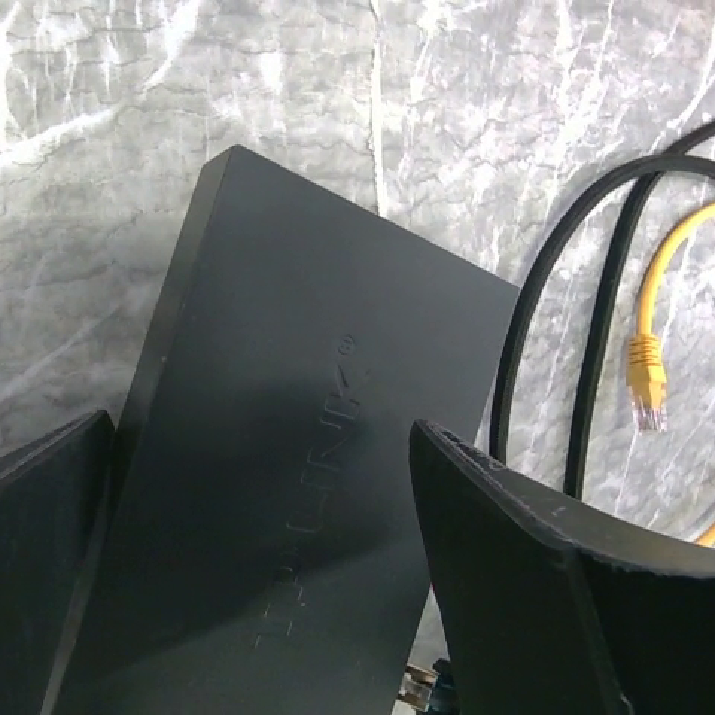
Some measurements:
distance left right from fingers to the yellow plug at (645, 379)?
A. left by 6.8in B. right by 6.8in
B
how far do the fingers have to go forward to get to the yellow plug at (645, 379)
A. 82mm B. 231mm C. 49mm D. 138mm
A
